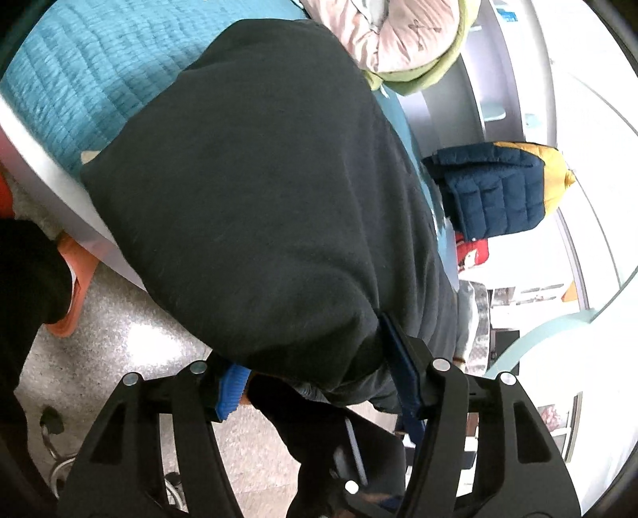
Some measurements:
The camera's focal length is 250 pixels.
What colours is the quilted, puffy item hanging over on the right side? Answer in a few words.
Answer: Navy blue and yellow
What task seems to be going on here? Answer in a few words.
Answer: Handling a piece of clothing
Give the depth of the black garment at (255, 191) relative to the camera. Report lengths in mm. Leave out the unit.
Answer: 87
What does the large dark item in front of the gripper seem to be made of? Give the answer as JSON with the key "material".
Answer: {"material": "fabric"}
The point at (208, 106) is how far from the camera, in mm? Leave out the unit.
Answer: 79
